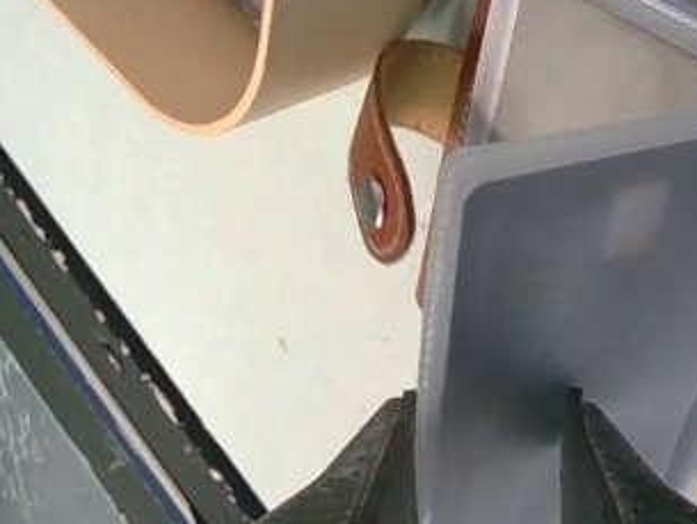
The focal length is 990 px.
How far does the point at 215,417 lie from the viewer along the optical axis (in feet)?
1.189

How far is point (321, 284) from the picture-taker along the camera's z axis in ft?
0.887

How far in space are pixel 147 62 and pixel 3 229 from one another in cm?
27.2

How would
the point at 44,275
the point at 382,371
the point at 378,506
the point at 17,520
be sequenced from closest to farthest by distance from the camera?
1. the point at 378,506
2. the point at 382,371
3. the point at 44,275
4. the point at 17,520

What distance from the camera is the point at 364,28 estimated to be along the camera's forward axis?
0.591 ft

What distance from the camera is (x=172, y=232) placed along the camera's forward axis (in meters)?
0.332

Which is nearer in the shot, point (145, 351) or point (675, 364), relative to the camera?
point (675, 364)

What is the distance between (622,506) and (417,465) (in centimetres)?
3.6

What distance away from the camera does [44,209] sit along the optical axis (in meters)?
0.419

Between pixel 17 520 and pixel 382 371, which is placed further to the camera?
pixel 17 520

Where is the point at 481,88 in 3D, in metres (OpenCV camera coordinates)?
(0.025, -0.032, 0.181)

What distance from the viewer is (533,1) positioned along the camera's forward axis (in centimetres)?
16.4

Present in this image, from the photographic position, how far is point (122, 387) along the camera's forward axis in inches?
16.69

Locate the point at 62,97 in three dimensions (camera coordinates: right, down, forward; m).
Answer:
(-0.095, -0.055, 0.356)

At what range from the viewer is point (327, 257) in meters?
0.262

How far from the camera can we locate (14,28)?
1.201 feet

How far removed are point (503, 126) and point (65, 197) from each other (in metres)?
0.250

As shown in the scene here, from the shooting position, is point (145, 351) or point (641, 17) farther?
point (145, 351)

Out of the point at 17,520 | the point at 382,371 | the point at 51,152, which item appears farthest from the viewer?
the point at 17,520

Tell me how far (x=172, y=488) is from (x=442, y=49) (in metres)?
0.289

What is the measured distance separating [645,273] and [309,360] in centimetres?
16.3

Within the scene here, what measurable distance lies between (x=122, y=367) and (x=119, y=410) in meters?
0.036

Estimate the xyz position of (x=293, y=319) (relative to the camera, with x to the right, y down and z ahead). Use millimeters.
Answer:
(-15, 17, 290)
